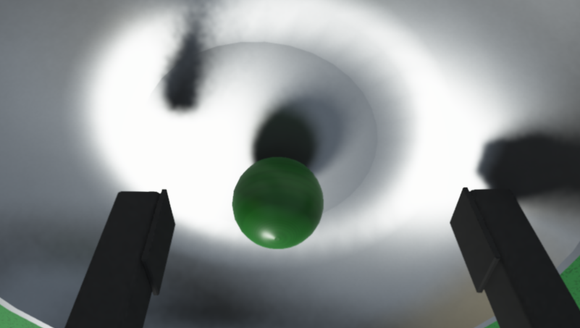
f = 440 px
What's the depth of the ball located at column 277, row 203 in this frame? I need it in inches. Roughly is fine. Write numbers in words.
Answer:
Five inches.
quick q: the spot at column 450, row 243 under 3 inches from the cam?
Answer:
No.
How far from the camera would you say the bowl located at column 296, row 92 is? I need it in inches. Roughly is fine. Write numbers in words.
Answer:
Five inches.
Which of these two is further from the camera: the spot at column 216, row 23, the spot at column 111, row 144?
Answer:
The spot at column 111, row 144.
